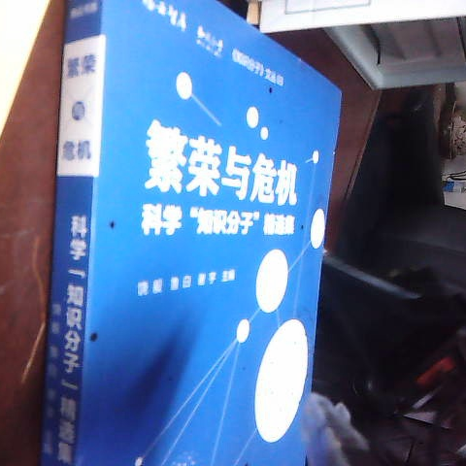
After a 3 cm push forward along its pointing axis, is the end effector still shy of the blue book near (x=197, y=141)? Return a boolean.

True

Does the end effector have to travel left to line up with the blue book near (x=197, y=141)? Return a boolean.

False

